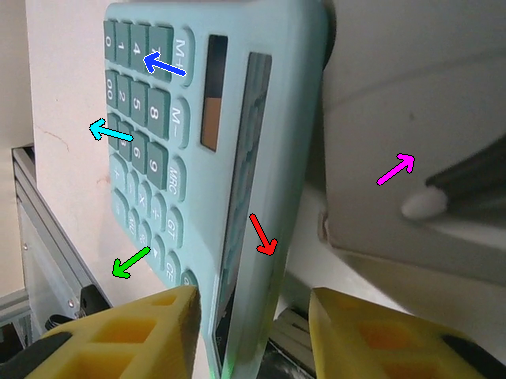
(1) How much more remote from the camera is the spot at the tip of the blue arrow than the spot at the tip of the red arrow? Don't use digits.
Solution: thirty-two millimetres
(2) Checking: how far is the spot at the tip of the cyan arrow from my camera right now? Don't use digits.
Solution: two hundred eleven millimetres
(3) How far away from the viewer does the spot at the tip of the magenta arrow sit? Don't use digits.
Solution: sixty-seven millimetres
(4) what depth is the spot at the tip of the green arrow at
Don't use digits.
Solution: two hundred forty-one millimetres
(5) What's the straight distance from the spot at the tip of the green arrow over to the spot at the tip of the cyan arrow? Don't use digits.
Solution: one hundred thirteen millimetres
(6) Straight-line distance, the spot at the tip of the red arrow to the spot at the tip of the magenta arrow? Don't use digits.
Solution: forty millimetres
